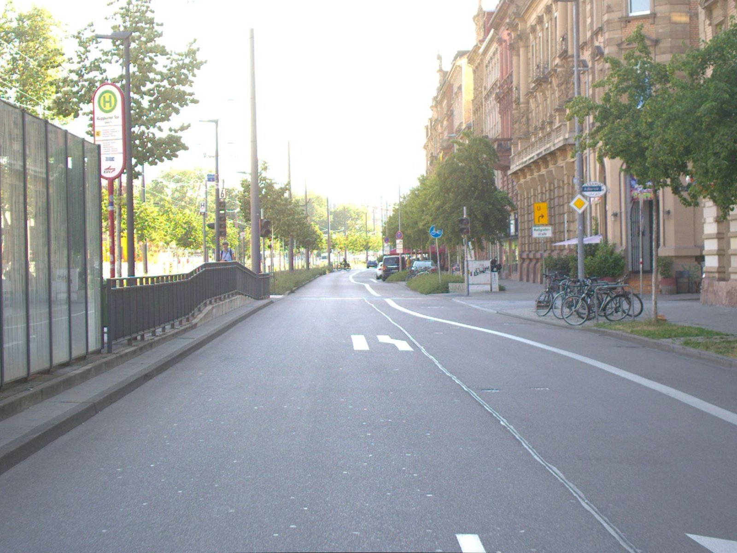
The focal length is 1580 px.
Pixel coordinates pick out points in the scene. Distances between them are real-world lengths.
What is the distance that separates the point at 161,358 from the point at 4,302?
7712 mm

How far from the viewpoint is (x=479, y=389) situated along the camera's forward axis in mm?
18942

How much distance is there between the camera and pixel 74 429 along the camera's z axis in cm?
1321

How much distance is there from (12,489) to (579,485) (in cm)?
383

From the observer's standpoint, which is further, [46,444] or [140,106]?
[140,106]

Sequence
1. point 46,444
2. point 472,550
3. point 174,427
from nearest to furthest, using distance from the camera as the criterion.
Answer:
point 472,550 → point 46,444 → point 174,427

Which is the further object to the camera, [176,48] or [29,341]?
[176,48]

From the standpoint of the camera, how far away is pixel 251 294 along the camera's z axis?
4509 cm

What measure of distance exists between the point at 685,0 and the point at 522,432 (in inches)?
1785

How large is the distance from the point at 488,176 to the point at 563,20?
9857 millimetres

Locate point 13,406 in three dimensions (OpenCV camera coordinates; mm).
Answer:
(-3018, 1096, 13392)

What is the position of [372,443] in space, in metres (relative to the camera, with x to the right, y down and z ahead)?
(0.04, 1.38, 13.20)

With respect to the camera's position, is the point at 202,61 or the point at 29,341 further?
the point at 202,61

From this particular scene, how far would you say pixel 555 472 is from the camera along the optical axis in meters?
11.6

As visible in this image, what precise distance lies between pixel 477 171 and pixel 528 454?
6099 centimetres

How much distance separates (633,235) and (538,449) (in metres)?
46.6

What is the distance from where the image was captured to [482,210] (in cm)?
7208

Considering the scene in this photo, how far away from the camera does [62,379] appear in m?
16.2

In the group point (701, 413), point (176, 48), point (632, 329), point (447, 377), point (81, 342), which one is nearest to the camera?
point (701, 413)

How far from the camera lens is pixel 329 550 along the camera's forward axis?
8.39 metres

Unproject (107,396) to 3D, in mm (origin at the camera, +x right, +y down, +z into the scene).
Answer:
(-2645, 1207, 15978)

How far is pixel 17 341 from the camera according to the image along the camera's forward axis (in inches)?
556

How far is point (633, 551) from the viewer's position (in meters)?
8.48
